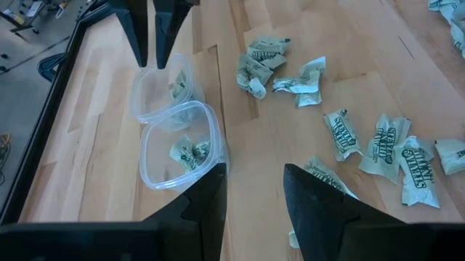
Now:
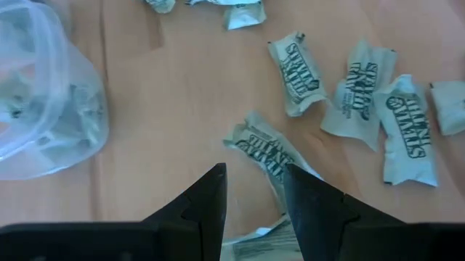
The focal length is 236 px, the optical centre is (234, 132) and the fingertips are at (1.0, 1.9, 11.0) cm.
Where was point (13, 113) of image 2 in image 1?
[181, 156]
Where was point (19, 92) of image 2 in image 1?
[185, 145]
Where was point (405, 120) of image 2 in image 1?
[413, 164]
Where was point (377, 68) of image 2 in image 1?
[395, 131]
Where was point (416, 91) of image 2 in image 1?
[421, 146]
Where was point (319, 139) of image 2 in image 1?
[358, 175]
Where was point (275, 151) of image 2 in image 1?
[328, 181]
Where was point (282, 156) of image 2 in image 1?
[333, 184]
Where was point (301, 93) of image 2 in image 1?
[345, 146]
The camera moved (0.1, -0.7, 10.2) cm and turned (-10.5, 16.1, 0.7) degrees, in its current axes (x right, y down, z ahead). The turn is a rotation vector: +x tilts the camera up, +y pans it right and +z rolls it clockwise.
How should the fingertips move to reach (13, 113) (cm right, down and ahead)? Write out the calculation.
Same point in image 1: (181, 156)
Lens distortion: small
Corrected for the turn = (181, 156) rotated by (10.5, -16.1, -0.7) degrees = (105, 114)
Disparity in x = 105 - 13 = 92 px
Pixels from centre = 105 - 234 = -129 px
Depth = (focal length · move right - pixels from centre · move ahead) / disparity = (236 · 0.1 - (-129) · 10.2) / 92 = (23.6 - (-1315.8)) / 92 = 1339.4 / 92 = 14.6 cm
Right of the camera ≈ -13.9 cm
Down from the camera ≈ -1.2 cm
From the fingertips = (right, down, depth) - fingertips = (-13.9, -1.2, 14.6) - (1.0, 1.9, 11.0) = (-14.9, -3.1, 3.6) cm
Would closing now pinch that exact spot? no
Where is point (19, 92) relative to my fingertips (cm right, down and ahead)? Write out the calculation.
Same point in image 1: (185, 145)
Lens distortion: small
Corrected for the turn = (185, 145) rotated by (10.5, -16.1, -0.7) degrees = (109, 101)
Disparity in x = 109 - 19 = 90 px
Pixels from centre = 109 - 234 = -125 px
Depth = (focal length · move right - pixels from centre · move ahead) / disparity = (236 · 0.1 - (-125) · 10.2) / 90 = (23.6 - (-1275)) / 90 = 1298.6 / 90 = 14.4 cm
Right of the camera ≈ -13.3 cm
Down from the camera ≈ -2.5 cm
From the fingertips = (right, down, depth) - fingertips = (-13.3, -2.5, 14.4) - (1.0, 1.9, 11.0) = (-14.3, -4.4, 3.4) cm
Would closing now pinch that exact spot? no
